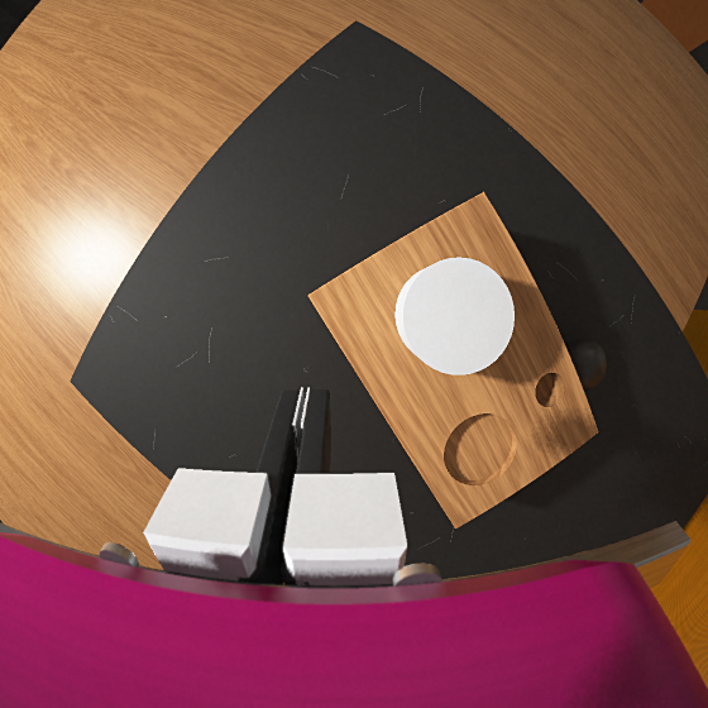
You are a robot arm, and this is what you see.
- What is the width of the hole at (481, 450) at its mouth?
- 38 millimetres
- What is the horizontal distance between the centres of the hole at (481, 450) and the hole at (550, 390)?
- 46 millimetres
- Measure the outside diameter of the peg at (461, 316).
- 45 millimetres
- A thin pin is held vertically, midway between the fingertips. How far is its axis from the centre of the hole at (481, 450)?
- 84 millimetres
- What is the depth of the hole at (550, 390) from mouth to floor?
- 12 millimetres
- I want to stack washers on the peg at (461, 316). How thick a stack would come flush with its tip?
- 25 millimetres
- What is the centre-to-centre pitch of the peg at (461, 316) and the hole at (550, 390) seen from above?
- 67 millimetres
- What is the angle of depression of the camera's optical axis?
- 82 degrees
